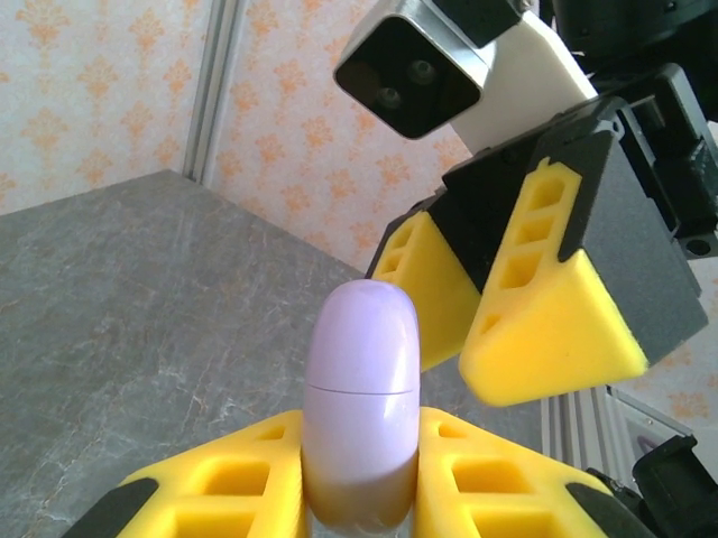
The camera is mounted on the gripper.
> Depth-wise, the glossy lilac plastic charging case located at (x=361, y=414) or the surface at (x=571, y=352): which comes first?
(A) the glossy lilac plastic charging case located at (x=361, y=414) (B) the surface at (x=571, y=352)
(A)
